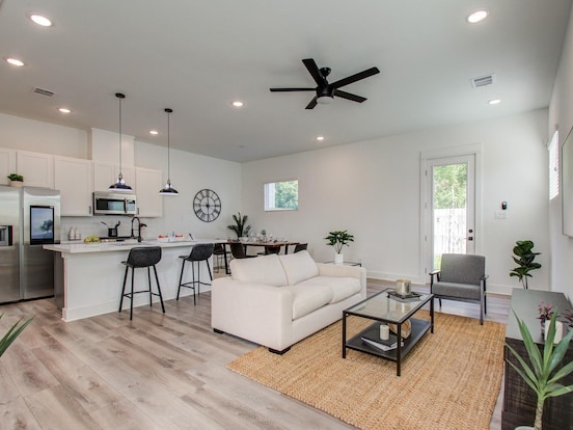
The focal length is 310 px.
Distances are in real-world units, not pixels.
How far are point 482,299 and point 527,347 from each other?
2.35 meters

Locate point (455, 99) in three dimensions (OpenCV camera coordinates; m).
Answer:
(2.37, -1.63, 4.27)

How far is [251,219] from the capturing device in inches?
341

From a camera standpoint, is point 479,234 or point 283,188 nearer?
point 479,234

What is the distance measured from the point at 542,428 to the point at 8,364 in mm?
3937

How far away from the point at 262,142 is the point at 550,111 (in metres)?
4.90

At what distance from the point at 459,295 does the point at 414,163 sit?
9.68 feet

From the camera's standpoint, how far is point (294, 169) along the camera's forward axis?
7.77m

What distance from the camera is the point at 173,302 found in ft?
15.0

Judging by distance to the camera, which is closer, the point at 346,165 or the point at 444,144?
the point at 444,144

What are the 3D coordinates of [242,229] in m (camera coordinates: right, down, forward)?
(-1.23, 0.39, 8.56)

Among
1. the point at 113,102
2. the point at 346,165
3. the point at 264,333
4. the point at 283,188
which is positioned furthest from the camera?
the point at 283,188

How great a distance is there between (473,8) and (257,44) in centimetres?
186

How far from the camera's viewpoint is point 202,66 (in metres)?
3.41

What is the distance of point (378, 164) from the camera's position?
249 inches

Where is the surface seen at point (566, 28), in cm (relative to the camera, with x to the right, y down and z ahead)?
(246, -164, 265)

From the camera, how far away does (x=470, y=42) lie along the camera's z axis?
9.49ft

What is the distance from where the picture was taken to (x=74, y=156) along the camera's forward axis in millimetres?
5772

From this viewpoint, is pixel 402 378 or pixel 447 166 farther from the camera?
pixel 447 166

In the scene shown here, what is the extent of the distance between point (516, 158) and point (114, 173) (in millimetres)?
7063

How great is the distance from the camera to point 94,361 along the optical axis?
2694 mm

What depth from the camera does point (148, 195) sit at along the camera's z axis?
21.1 ft

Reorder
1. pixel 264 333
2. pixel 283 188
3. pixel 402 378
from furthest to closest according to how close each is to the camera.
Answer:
1. pixel 283 188
2. pixel 264 333
3. pixel 402 378
